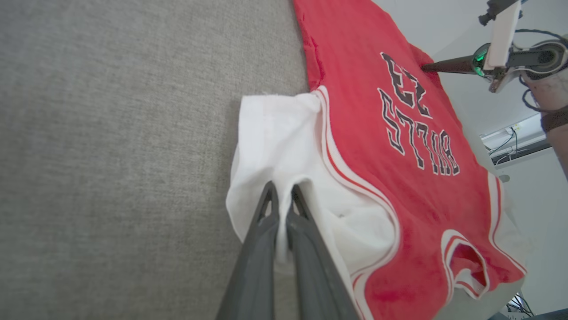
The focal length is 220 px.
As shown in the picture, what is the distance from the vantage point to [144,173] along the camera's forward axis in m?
0.094

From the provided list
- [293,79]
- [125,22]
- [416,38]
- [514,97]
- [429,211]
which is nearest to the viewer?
[125,22]

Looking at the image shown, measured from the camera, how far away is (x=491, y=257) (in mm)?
244

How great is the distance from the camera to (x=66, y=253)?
0.075m

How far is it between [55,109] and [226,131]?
71 mm

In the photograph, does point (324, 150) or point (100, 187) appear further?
point (324, 150)

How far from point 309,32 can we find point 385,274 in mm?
191

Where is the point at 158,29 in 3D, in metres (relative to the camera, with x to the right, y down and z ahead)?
(-0.069, -0.069, 0.118)

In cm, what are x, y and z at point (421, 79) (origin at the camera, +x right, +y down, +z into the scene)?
(20.0, -10.8, 31.3)

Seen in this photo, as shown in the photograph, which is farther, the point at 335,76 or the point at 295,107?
the point at 335,76

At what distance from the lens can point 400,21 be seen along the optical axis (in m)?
0.567

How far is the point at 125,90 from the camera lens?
0.100m

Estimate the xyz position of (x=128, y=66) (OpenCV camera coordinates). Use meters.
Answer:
(-0.074, -0.042, 0.104)

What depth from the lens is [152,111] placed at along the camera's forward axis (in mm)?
103

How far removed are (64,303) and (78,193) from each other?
0.038 m

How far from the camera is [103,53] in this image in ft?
0.328

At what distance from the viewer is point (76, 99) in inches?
3.50

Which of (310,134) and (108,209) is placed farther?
(310,134)

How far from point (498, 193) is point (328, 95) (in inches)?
13.07

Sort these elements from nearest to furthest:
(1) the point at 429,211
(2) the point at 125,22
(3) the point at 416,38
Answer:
(2) the point at 125,22, (1) the point at 429,211, (3) the point at 416,38

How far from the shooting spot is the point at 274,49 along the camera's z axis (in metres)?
0.161

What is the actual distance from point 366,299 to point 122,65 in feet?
0.596
